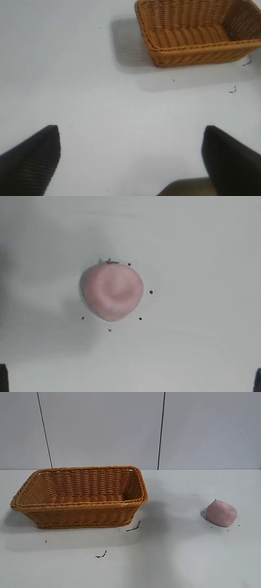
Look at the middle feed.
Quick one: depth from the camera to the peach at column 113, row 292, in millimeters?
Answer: 302 millimeters
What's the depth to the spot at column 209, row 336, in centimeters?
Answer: 32.0 centimeters
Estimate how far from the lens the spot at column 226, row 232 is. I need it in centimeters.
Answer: 33.5 centimeters
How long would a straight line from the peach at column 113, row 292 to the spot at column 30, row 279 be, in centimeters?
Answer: 8.9 centimeters
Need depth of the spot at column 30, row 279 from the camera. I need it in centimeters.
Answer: 33.2 centimeters
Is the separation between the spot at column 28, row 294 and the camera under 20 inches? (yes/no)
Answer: yes
